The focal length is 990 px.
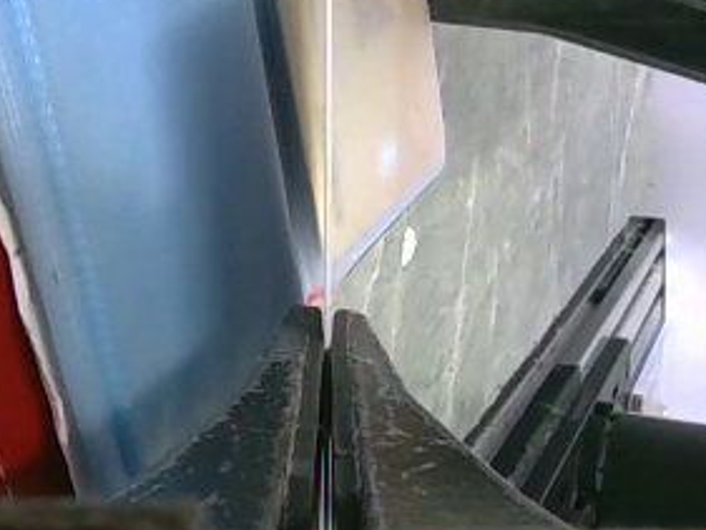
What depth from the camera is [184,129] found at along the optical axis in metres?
0.140

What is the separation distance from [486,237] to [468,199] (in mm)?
23

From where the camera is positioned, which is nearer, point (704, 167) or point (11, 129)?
point (11, 129)

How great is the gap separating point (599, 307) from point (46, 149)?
0.445 m

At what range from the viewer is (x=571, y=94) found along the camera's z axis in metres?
0.409

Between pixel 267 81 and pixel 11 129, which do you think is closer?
pixel 11 129

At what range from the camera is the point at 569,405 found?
1.423 feet

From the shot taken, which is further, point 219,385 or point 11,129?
point 219,385

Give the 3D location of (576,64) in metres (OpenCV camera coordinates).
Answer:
(0.095, -0.086, 0.415)

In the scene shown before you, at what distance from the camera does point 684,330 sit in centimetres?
71.8

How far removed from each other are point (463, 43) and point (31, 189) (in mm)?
188

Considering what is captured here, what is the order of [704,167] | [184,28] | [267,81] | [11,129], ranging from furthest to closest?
[704,167] → [267,81] → [184,28] → [11,129]

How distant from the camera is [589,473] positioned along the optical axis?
16.57 inches

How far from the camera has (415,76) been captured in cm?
21.4

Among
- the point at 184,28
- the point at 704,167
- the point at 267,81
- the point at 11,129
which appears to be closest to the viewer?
the point at 11,129

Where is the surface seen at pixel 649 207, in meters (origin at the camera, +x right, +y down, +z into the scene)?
(0.209, -0.041, 0.697)

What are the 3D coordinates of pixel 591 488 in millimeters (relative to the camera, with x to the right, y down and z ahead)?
(100, 93, 420)

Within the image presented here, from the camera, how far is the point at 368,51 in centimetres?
19.0

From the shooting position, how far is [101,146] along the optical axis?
124mm

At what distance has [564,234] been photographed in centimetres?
41.7

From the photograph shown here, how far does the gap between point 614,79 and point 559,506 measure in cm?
22.0

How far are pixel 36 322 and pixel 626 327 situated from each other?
1.622 ft

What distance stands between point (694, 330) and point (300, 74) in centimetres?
60.7
